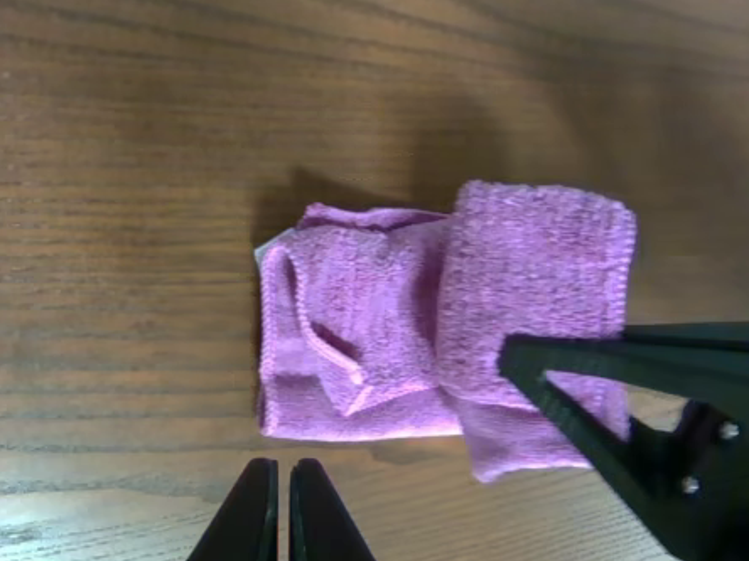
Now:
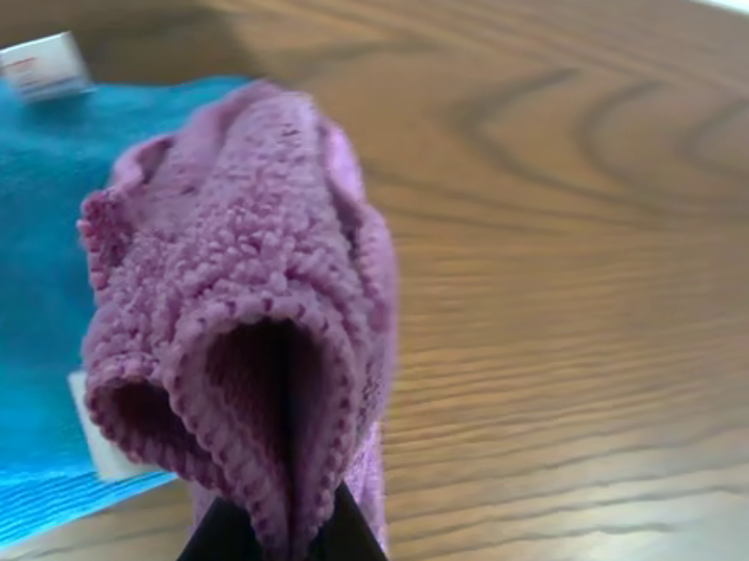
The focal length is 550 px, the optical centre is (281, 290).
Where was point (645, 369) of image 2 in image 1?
hidden
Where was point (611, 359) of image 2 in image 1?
hidden
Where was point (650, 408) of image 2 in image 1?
hidden
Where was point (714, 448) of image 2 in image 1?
hidden
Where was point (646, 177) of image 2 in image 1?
[531, 11]
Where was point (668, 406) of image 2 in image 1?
hidden
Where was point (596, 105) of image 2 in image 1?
out of view
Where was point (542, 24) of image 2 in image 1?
out of view
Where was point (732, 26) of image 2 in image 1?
out of view
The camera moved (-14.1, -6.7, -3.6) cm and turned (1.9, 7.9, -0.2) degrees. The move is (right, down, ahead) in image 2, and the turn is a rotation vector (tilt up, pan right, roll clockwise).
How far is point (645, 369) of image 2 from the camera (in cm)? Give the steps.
In image 1: hidden, so can't triangulate
Depth by eye ≈ 33.7 cm
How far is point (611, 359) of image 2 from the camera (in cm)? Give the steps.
In image 1: hidden, so can't triangulate
Depth by eye ≈ 32.4 cm
